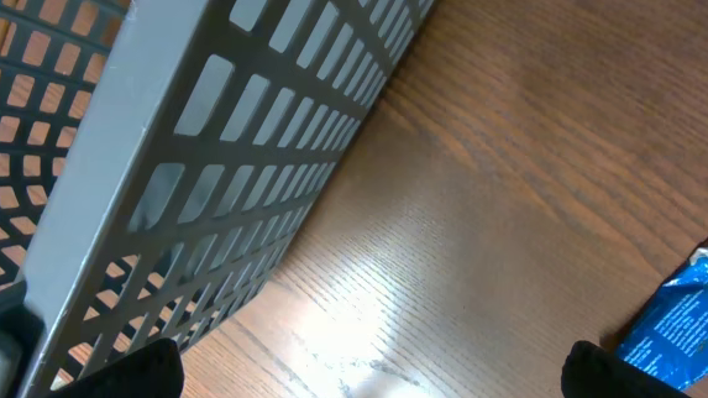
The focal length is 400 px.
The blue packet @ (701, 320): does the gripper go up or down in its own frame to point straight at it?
Move the gripper down.
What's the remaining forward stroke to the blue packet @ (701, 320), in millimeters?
Around 146 mm forward.
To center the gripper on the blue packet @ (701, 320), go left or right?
Hmm, right.
